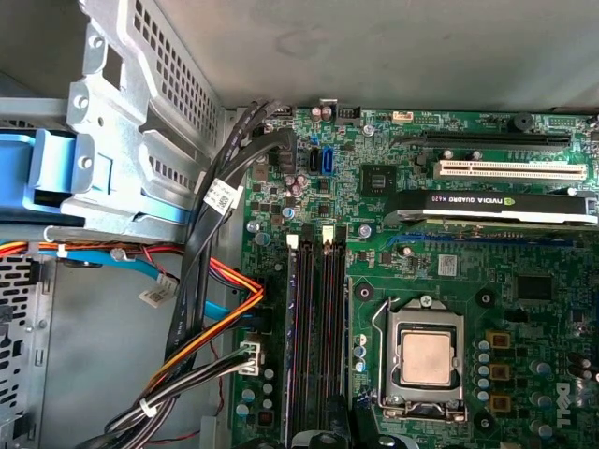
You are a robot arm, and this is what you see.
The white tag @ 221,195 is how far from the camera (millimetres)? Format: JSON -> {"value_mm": 174}
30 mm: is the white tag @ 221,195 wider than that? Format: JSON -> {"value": false}
